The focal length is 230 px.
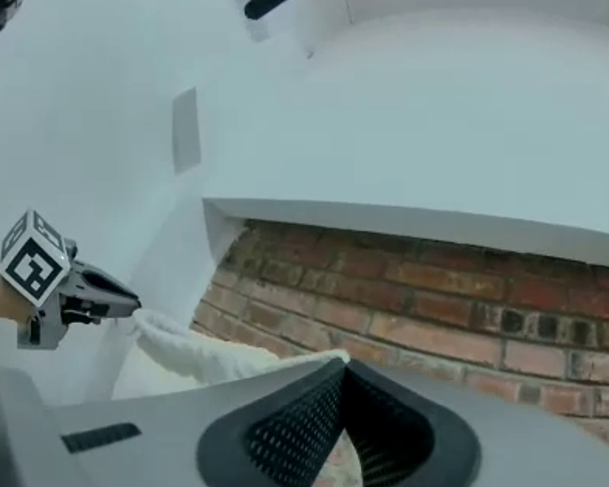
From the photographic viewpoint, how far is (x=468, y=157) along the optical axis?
0.32 meters

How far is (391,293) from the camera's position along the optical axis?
16.54 inches

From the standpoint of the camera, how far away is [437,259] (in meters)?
0.41

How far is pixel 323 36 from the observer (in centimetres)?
104.8

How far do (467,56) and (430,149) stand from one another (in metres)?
0.50

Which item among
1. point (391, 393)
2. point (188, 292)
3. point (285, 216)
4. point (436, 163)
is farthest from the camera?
point (188, 292)

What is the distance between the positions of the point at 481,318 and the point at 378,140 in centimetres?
39.4

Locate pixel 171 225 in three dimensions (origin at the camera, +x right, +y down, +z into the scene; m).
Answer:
(-0.347, -0.046, 0.588)

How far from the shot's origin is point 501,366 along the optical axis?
0.26 meters

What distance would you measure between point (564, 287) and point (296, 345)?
529mm

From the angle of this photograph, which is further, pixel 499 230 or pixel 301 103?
pixel 301 103

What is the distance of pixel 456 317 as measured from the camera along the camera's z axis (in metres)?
0.34

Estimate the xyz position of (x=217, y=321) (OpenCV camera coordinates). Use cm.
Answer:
(-22.7, 19.9, 58.7)

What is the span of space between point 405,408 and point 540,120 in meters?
0.56

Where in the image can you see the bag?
(194, 346)

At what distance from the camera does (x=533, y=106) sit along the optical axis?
0.990 feet

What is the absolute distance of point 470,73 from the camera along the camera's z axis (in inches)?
17.31

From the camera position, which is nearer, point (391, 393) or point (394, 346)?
point (391, 393)
